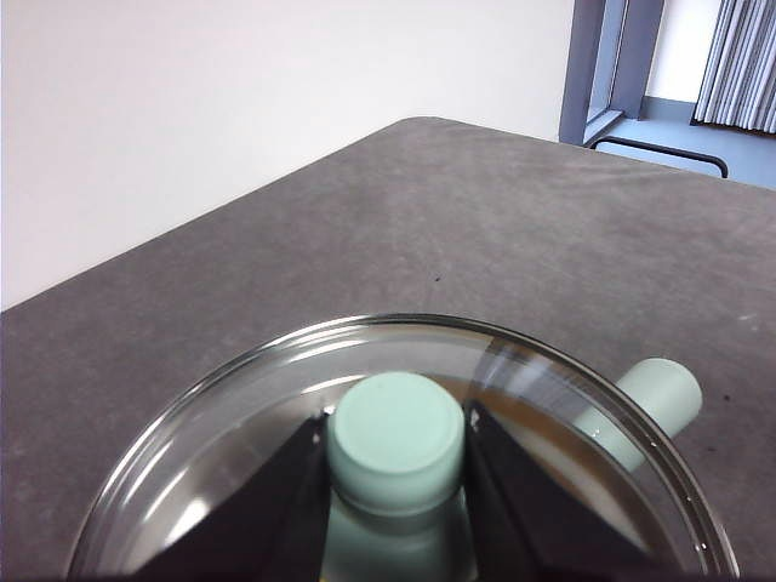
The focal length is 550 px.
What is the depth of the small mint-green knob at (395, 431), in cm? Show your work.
Physical span: about 2.9 cm
Endpoints: (395, 372), (395, 515)
Span in pixels = 515 - 372 = 143 px
Distance from the camera = focal length * physical span / span in pixels = 550 * 2.9 / 143 = 11.2 cm
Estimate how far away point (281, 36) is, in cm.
63.1
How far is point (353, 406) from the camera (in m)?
0.114
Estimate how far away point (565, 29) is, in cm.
125.4
